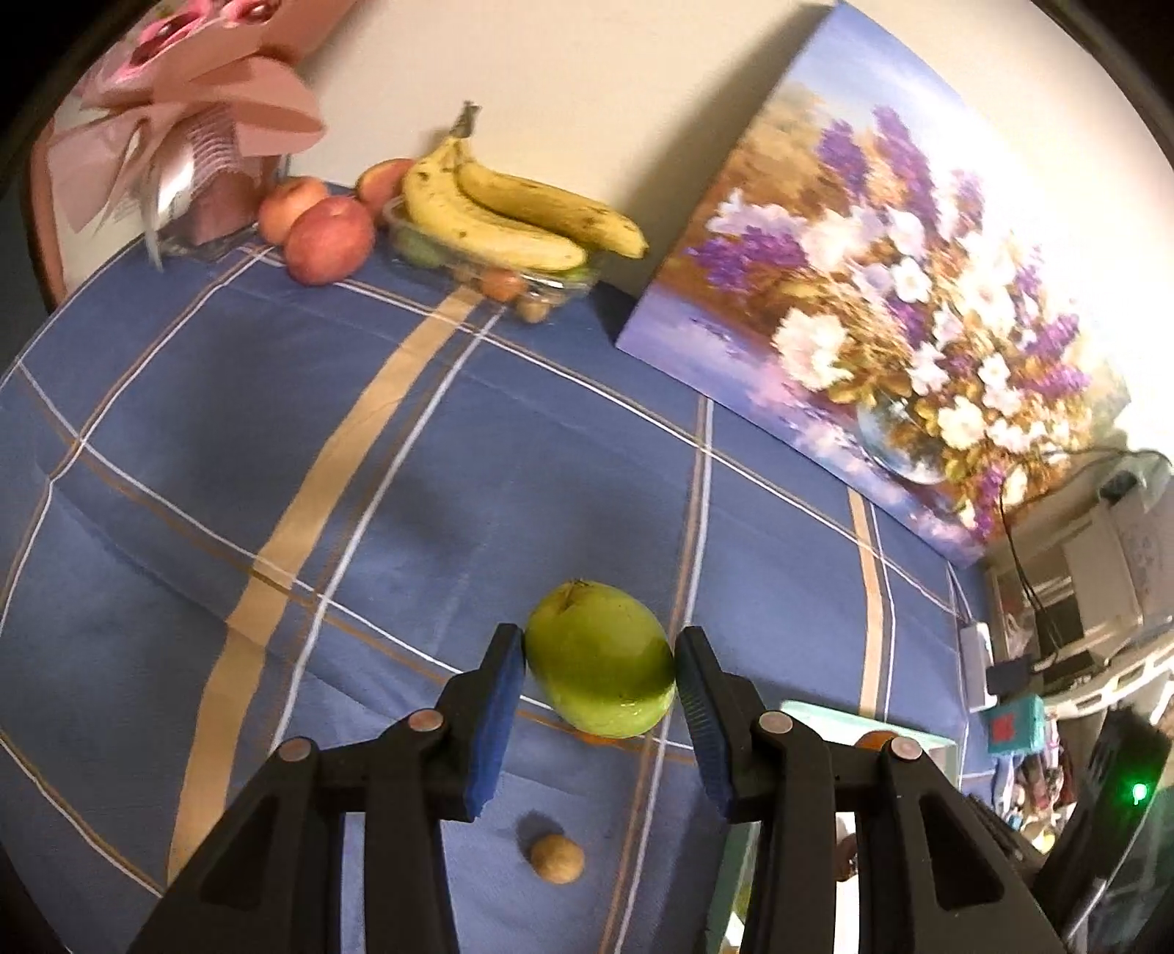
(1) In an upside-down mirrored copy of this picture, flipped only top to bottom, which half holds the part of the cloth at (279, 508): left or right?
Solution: left
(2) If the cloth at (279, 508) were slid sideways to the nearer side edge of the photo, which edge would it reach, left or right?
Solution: left
